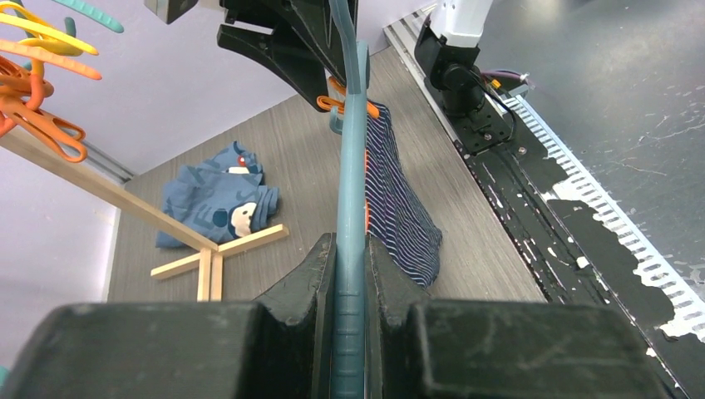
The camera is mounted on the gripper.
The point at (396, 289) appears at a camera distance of 0.088m.
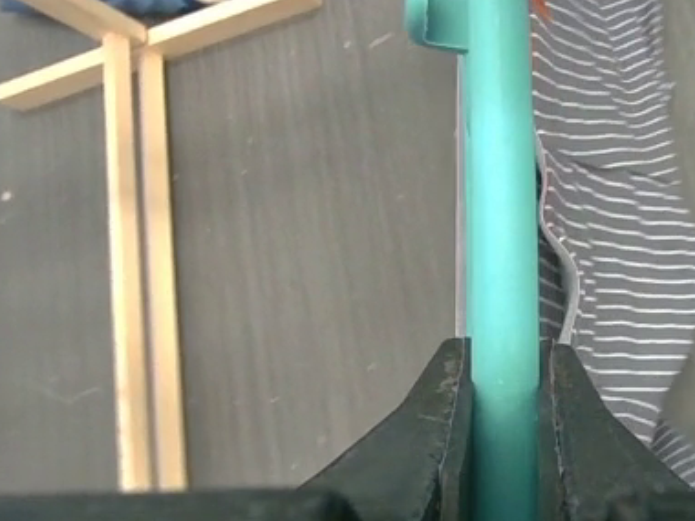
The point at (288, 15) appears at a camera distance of 0.550m.
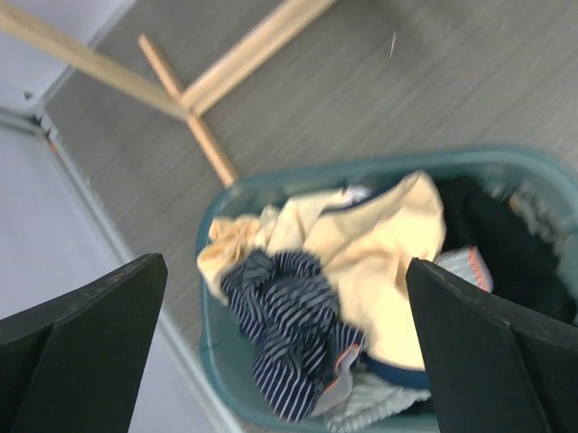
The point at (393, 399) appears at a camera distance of 0.361m.
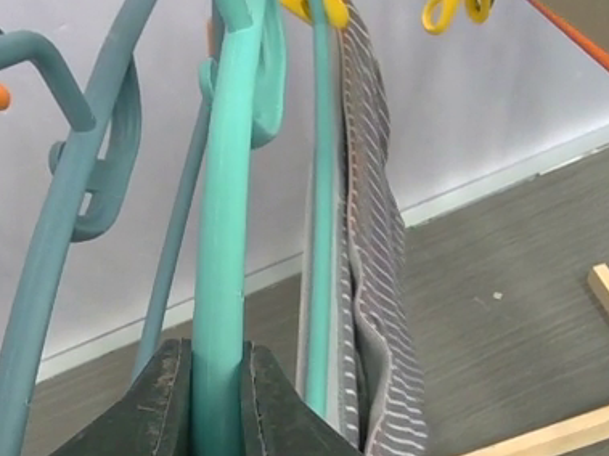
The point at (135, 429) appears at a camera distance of 0.090m.
